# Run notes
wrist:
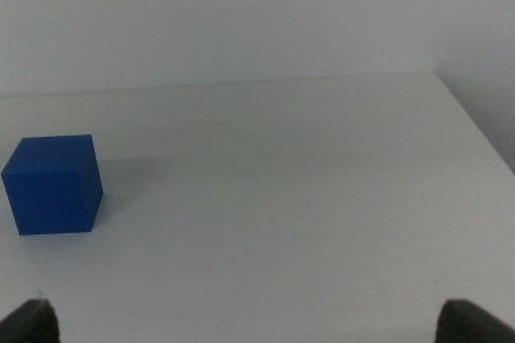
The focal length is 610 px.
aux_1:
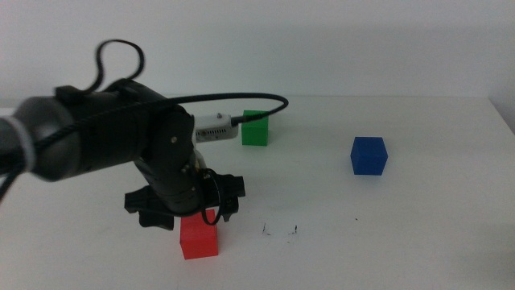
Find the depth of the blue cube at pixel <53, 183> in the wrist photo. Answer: Estimated at 403 millimeters.
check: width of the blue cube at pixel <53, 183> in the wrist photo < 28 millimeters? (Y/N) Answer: N
